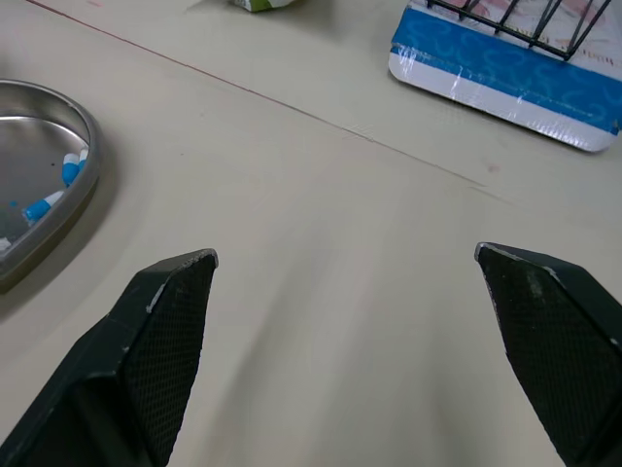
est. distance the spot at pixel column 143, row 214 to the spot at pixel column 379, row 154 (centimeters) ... 15.5
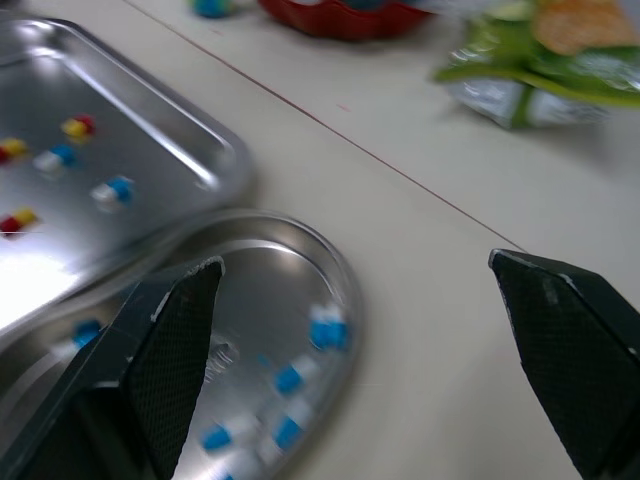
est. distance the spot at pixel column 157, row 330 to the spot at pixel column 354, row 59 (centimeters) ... 37.8
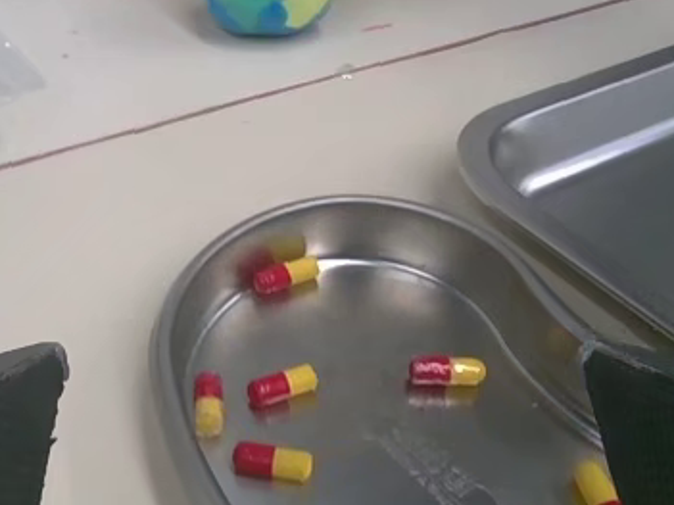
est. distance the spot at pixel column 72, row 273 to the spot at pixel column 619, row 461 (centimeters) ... 18.5
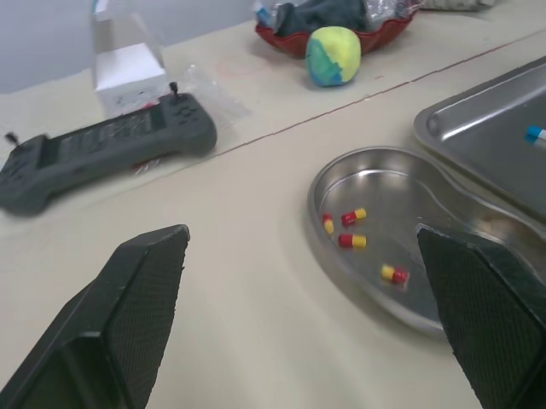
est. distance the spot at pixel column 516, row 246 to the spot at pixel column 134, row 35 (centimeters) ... 47.9
